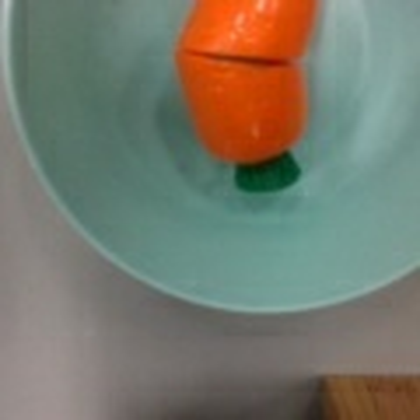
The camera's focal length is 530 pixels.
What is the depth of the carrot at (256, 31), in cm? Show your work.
Actual size ~ 3.2 cm
Opposite edges: (187, 31), (309, 31)
Apparent size = 309 - 187 = 122 px
Distance from the camera = focal length * actual size / apparent size = 530 * 3.2 / 122 = 13.9 cm
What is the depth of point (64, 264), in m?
0.20
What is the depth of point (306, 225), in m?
0.17
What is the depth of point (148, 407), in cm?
22.4
